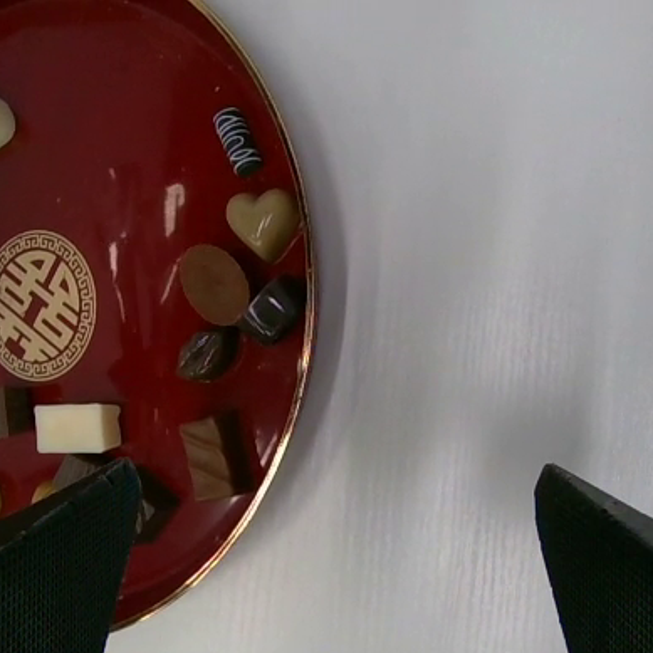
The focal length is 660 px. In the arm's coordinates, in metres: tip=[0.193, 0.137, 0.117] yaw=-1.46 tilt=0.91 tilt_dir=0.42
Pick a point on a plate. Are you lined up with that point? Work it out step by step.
Plate: pixel (143, 64)
Where the gripper would land if lowered vertically: (443, 440)
Gap right in the image ~ -0.128 m
Gap up in the image ~ 0.157 m
Image right, in the arm's axes = (cos(yaw), sin(yaw)) = (cos(-1.46), sin(-1.46)) = (0.111, -0.994)
Image up, in the arm's axes = (-sin(yaw), cos(yaw)) = (0.994, 0.111)
Move = gap right * image right + gap up * image up = -0.128 * (0.111, -0.994) + 0.157 * (0.994, 0.111) = (0.142, 0.145) m
Goal = tip + move = (0.193, 0.137) + (0.142, 0.145) = (0.335, 0.282) m
Distance to move = sqrt(0.142**2 + 0.145**2) = 0.203 m
Lined up (within 0.02 m)? 0.203 >= 0.02, so no
